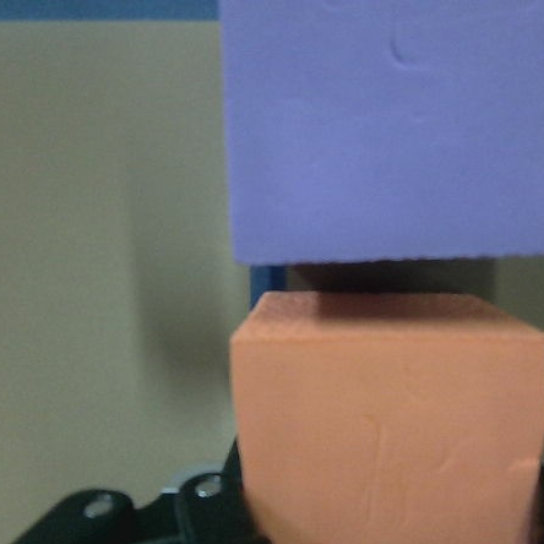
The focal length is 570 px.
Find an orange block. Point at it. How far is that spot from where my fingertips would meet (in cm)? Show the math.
Where the fingertips would meet: pixel (373, 431), depth: about 15.9 cm
Orange block: pixel (393, 411), depth: about 10.7 cm
Ahead = object depth - fingertip depth = 10.7 - 15.9 = -5.2 cm
Right of the fingertips: about 0.0 cm
Down from the fingertips: about -1.6 cm
Distance = sqrt(ahead^2 + right^2 + down^2) = sqrt((-5.2)^2 + 0.0^2 + (-1.6)^2) = 5.4 cm
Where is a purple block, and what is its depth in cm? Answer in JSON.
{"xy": [400, 128], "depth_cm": 9.8}
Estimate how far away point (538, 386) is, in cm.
10.6
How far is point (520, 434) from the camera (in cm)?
10.7
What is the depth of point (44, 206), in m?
0.163
